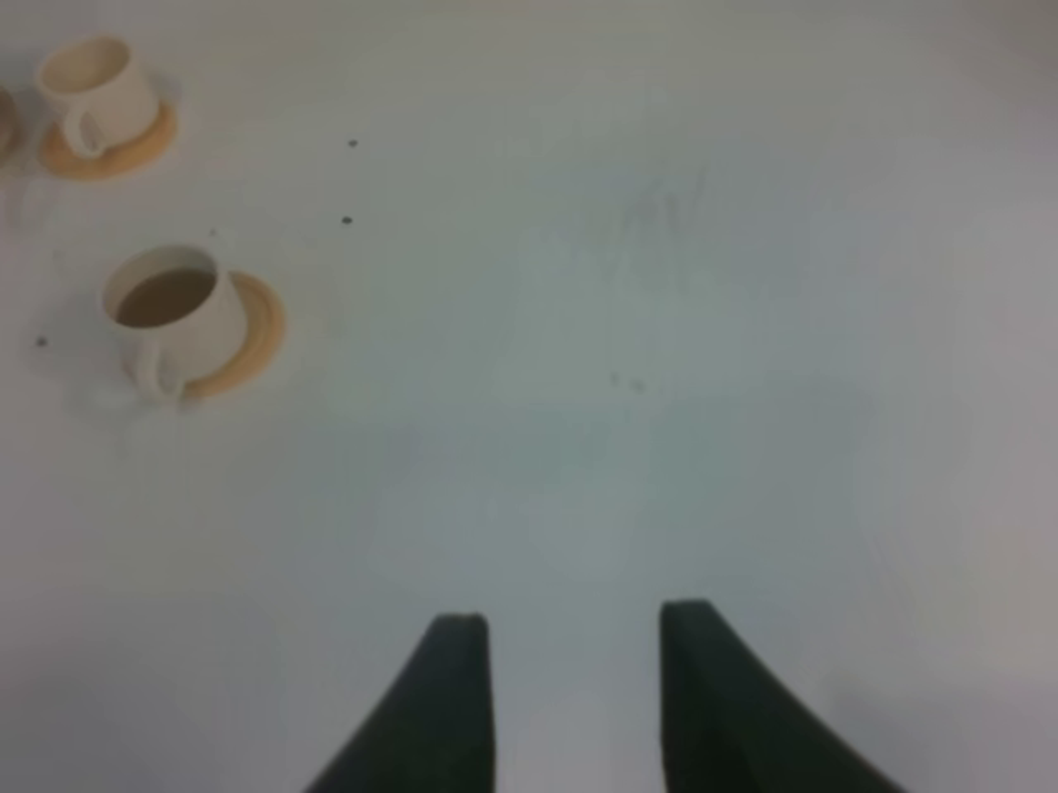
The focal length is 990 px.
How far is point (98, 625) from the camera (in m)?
0.353
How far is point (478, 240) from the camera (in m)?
0.461
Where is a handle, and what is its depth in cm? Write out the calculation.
Position in the image: (159, 392)
Edges: (138, 350), (172, 402)
Span in the image = sqrt((172 - 138)^2 + (402 - 350)^2) = 62 px
True span ≈ 2.4 cm
Distance from the camera = focal length * true span / span in the image = 990 * 2.4 / 62 = 38.3 cm
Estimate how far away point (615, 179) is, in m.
0.481
